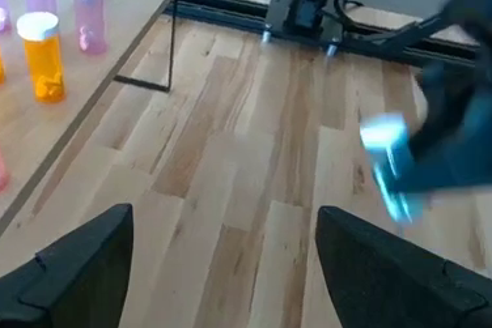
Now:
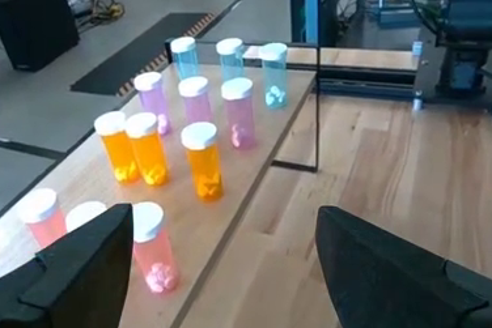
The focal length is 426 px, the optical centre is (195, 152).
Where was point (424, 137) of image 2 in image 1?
[268, 68]
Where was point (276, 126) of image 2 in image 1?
[128, 35]
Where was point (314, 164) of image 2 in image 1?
[167, 84]
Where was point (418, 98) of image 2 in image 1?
[267, 31]
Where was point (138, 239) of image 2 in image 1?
out of view
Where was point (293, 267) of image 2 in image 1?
[138, 180]
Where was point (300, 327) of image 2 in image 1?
[140, 234]
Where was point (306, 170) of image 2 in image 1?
[159, 89]
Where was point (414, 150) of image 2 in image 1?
[258, 79]
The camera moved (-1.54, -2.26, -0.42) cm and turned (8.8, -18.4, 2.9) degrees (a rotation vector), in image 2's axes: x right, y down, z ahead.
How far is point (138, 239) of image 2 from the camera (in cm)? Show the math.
Match in image 1: out of view, so can't triangulate
Depth by eye ≈ 24.2 cm
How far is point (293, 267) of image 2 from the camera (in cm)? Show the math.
Match in image 1: (138, 180)
Lens distortion: small
Corrected for the turn = (138, 180) rotated by (-8.8, 18.4, -2.9) degrees = (280, 247)
Disparity in y = 247 - 267 = -20 px
Pixels from centre = 247 - 152 = 95 px
Depth = (focal length × move down - pixels from centre × move ahead) / disparity = (426 × (-2.26) - 95 × (-0.42)) / (-20) = (-962.76 - (-39.9)) / (-20) = -922.86 / (-20) = 46.1 cm
